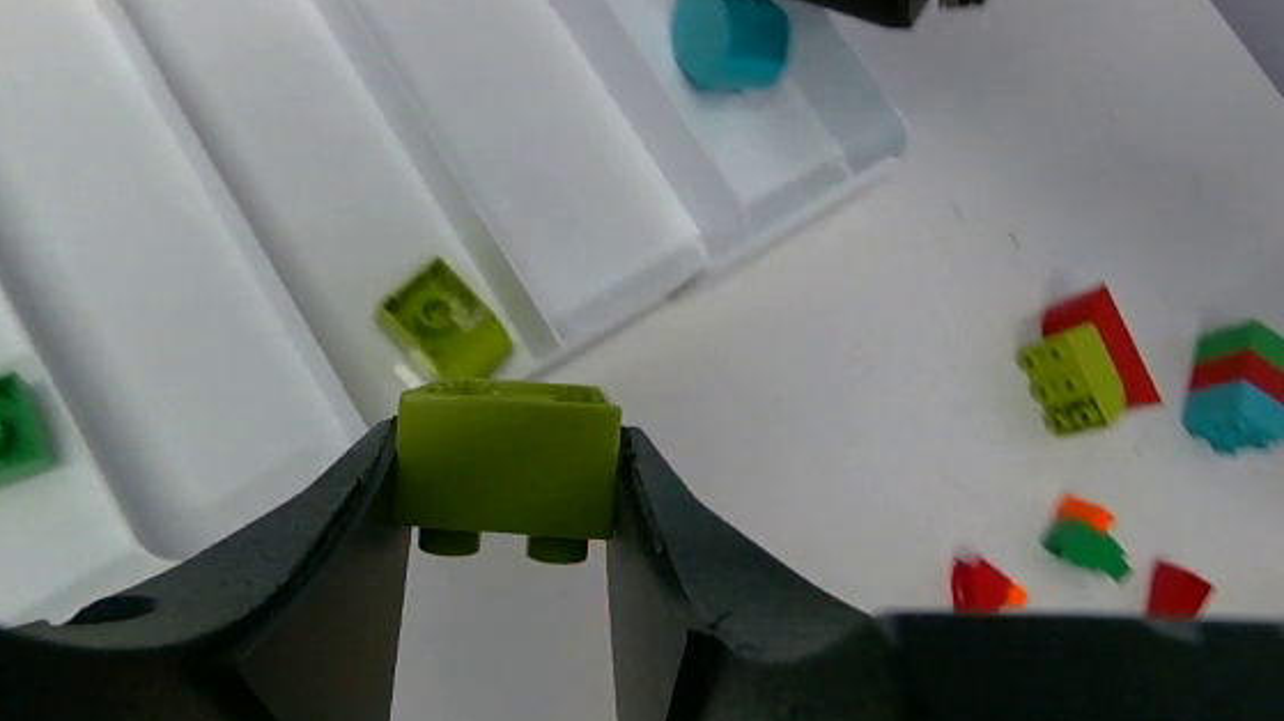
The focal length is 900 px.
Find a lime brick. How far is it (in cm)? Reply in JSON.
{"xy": [1071, 373], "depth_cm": 42.4}
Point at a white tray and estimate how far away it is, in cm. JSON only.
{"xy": [235, 63], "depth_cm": 37.0}
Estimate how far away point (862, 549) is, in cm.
39.3
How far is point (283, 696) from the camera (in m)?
0.073
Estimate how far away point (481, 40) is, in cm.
40.7
